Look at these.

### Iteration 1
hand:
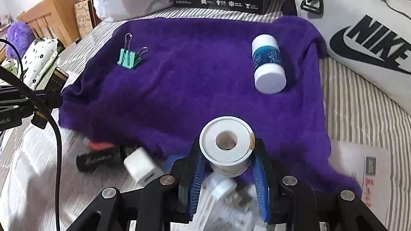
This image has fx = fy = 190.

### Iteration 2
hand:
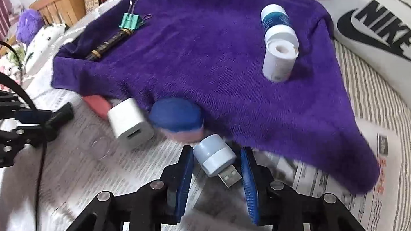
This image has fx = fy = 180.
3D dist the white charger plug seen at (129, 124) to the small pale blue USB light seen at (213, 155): 64mm
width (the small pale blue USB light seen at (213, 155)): 23mm
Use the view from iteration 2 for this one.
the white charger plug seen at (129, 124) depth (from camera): 118mm
